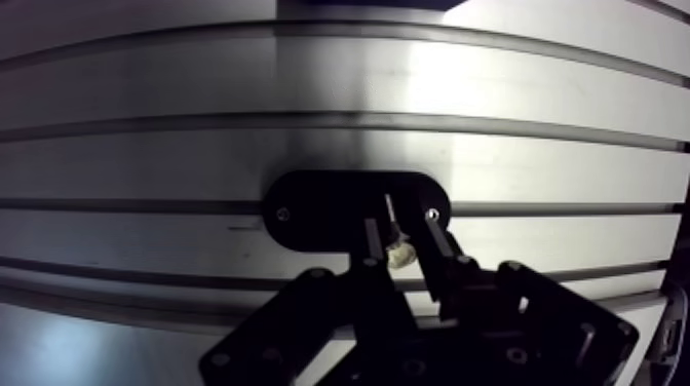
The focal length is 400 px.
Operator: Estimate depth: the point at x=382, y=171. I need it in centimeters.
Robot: 21.3 centimeters
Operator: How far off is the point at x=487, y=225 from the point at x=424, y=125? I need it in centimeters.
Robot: 7.2 centimeters
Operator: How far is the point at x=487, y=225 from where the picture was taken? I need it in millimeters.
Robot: 226 millimeters
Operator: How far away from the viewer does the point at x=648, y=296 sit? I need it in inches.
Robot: 9.6 inches
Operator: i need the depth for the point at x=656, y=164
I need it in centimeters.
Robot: 21.5 centimeters
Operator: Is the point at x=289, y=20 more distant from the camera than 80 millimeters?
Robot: yes
